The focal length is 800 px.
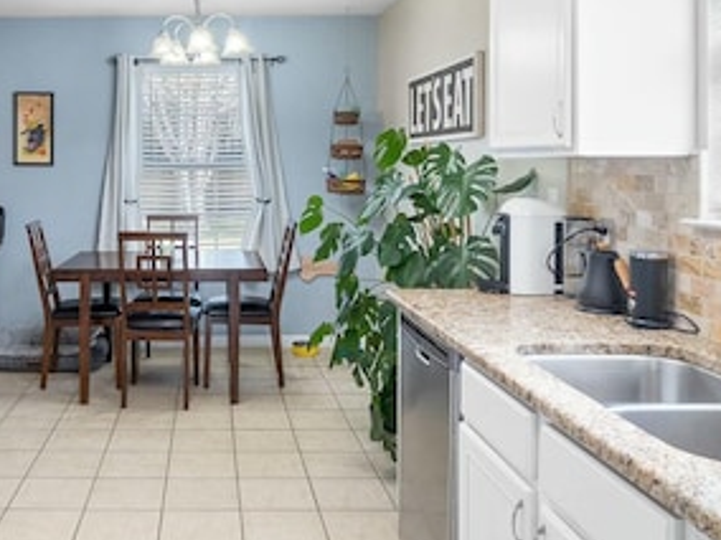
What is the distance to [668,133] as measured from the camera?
2242 mm

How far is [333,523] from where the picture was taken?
10.3ft

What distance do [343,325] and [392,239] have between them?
18.8 inches

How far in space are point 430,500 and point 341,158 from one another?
3692 mm

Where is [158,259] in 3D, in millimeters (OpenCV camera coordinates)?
(-1134, -54, 4411)

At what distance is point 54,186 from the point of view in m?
5.56

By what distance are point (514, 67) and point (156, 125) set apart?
3630 millimetres

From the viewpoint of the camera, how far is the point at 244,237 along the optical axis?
231 inches

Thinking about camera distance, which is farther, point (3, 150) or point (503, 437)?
point (3, 150)

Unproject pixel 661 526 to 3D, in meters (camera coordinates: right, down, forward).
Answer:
(0.41, 0.35, 1.29)

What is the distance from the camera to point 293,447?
387 cm

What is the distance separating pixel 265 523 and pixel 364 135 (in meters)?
3.50

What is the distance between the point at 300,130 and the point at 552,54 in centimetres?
369

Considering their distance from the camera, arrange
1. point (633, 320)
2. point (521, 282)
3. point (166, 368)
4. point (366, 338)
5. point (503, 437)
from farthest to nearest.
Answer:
1. point (166, 368)
2. point (366, 338)
3. point (521, 282)
4. point (633, 320)
5. point (503, 437)

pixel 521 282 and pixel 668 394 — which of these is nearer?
pixel 668 394

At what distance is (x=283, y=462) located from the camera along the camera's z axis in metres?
3.67

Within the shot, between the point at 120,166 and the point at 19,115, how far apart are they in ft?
2.75

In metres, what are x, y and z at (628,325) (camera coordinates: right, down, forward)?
(0.68, 0.13, 2.35)

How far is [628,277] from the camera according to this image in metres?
2.52

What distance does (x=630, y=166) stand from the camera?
8.55 ft

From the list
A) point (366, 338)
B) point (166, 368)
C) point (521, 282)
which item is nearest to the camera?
point (521, 282)

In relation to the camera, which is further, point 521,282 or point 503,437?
point 521,282

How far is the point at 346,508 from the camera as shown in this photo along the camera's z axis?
10.7ft
